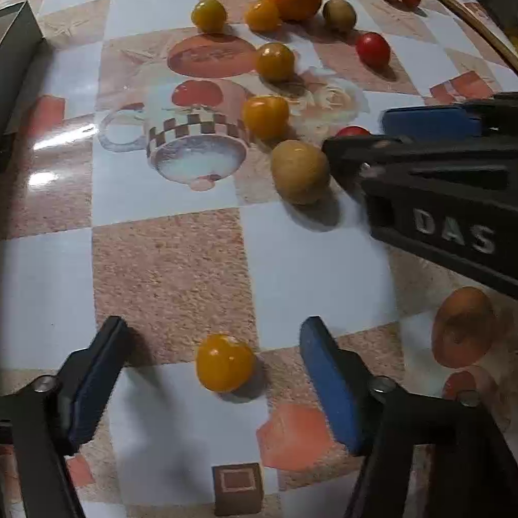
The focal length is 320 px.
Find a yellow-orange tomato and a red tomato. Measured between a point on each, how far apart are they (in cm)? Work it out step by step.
Yellow-orange tomato: at (225, 361), depth ~ 10.4 cm
Red tomato: at (371, 46), depth ~ 14.8 cm
Difference across the image ~ 18.2 cm
Depth difference = 14.8 - 10.4 = 4.4 cm
Distance = sqrt(difference across the image**2 + depth difference**2) = sqrt(18.2**2 + 4.4**2) = 18.7 cm
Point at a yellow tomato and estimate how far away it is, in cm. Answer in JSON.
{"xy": [262, 16], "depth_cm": 15.5}
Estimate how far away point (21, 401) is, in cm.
6.4
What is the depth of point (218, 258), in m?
0.130
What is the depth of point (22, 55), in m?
0.151
